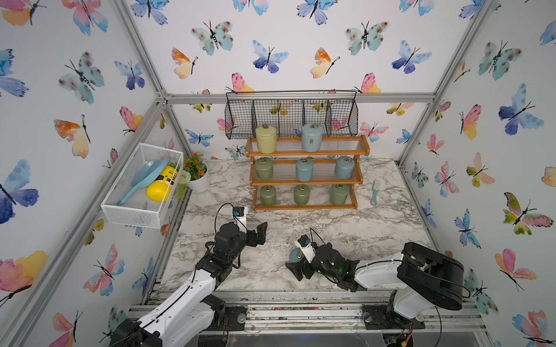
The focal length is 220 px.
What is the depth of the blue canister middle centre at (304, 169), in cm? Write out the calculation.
True span ≈ 10.5 cm
Endpoints: (304, 157), (304, 181)
Apparent span = 181 − 157 = 24 px
Depth = focal length × true span ÷ apparent span = 220 × 10.5 ÷ 24 = 96.2 cm
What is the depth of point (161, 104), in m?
0.919
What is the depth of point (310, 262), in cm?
75.7
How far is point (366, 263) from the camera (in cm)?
62.0
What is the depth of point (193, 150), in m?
1.193
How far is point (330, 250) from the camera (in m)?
0.673
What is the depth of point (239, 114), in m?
0.992
